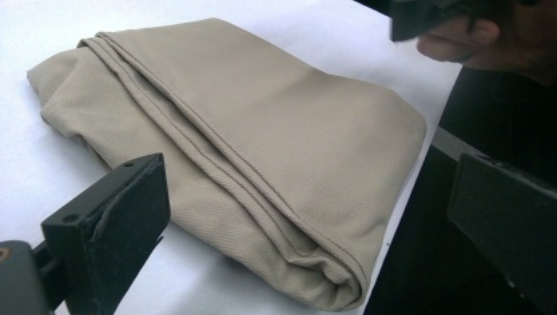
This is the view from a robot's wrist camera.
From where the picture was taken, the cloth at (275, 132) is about 19 cm away.
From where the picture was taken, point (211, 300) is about 13 cm away.
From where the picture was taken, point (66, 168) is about 15 cm away.
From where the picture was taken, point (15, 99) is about 18 cm away.
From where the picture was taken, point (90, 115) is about 16 cm away.
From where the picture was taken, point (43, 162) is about 15 cm away.
